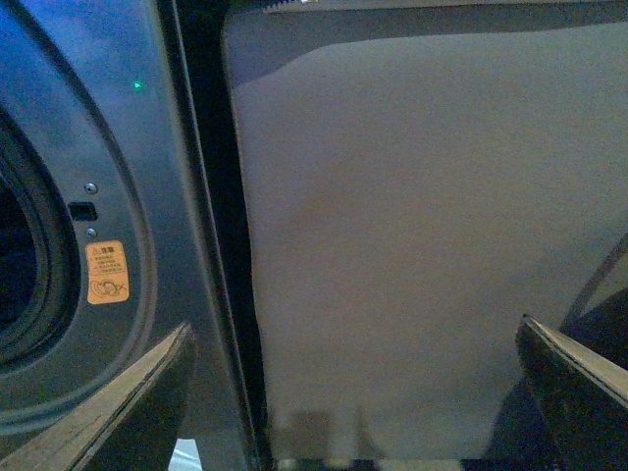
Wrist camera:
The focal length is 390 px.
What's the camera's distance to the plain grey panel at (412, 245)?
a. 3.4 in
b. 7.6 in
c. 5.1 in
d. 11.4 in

d

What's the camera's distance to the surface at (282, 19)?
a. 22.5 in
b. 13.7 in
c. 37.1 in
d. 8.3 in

d

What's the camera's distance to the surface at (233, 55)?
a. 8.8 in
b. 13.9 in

a

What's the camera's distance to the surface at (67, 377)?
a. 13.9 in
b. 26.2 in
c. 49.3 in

a

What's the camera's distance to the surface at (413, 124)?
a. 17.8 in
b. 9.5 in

b

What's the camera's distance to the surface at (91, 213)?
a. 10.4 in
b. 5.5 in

a

